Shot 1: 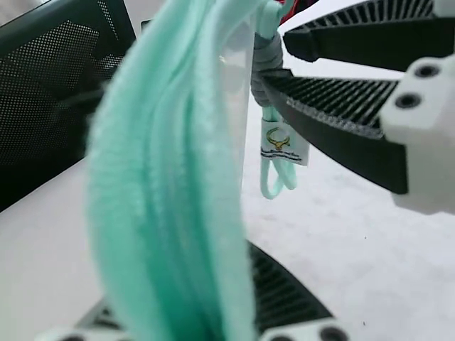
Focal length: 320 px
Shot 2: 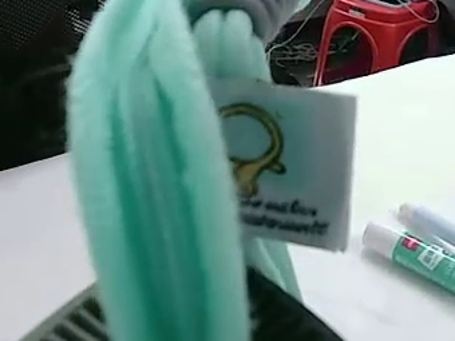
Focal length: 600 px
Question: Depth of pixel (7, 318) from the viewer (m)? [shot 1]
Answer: approximately 0.294 m

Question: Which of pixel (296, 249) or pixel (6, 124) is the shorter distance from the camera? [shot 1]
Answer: pixel (296, 249)

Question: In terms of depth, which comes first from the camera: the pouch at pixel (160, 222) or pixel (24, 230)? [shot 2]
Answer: the pouch at pixel (160, 222)

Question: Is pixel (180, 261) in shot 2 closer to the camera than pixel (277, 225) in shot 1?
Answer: yes

